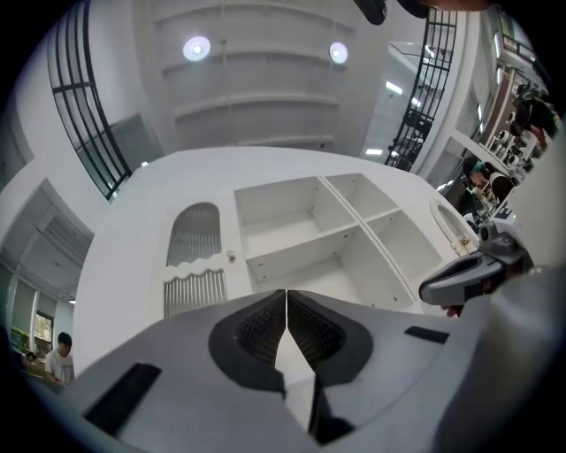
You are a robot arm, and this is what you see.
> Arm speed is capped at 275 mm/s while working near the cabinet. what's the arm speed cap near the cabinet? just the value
275 mm/s
> which is deeper pixel (183, 129) or the door @ (196, 257)
Pixel (183, 129).
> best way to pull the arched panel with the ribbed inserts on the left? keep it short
Gently, by its small knob
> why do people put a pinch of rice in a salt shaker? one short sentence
The rice absorbs moisture so the salt doesn't clump.
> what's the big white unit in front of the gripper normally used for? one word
Storage
> Which is nearer to the camera, would you say: pixel (271, 242) or pixel (218, 251)?
Pixel (218, 251).
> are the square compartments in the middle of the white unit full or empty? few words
They look empty
